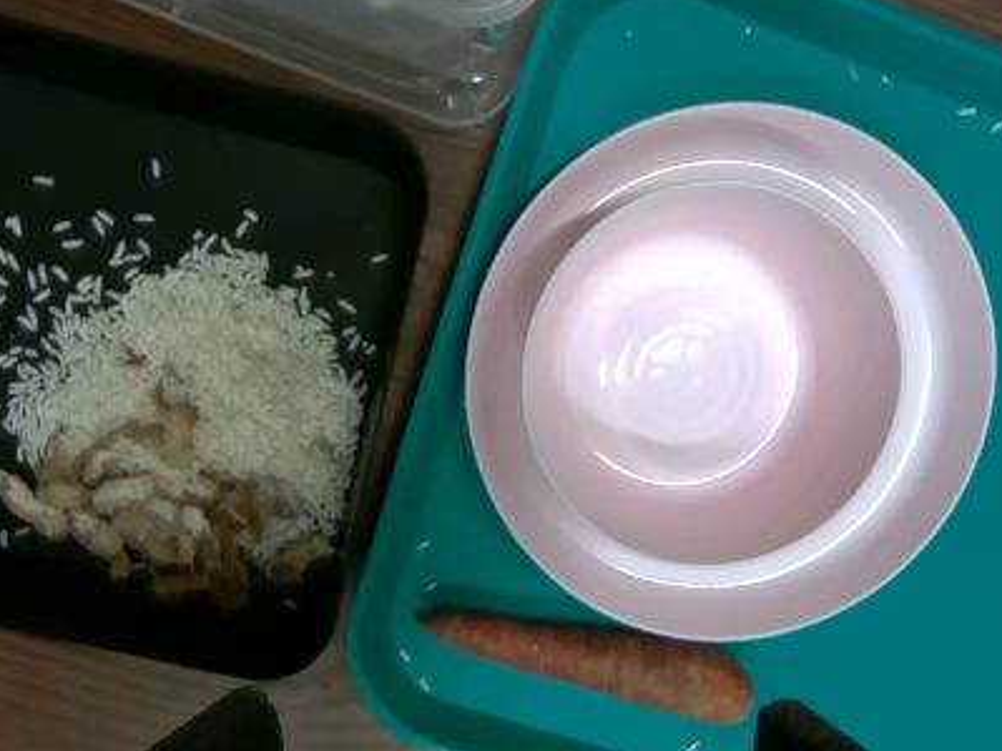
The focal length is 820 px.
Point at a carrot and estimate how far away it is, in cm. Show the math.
Pixel: (671, 676)
Opposite edges: (429, 615), (753, 696)
Span in pixels = √((753 − 429)² + (696 − 615)²) = 334 px
True span ≈ 12.3 cm
Depth = focal length × true span / span in pixels = 820 × 12.3 / 334 = 30.2 cm
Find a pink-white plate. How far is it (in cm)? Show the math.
Pixel: (794, 546)
Opposite edges: (730, 104), (730, 639)
Span in pixels = 639 − 104 = 535 px
True span ≈ 19.0 cm
Depth = focal length × true span / span in pixels = 820 × 19.0 / 535 = 29.1 cm
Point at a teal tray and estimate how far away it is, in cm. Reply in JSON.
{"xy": [1000, 671], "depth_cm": 32.8}
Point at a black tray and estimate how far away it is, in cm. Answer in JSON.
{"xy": [18, 101], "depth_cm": 27.4}
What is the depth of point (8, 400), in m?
0.29
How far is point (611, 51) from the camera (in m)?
0.28
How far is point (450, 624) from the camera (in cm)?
30.0
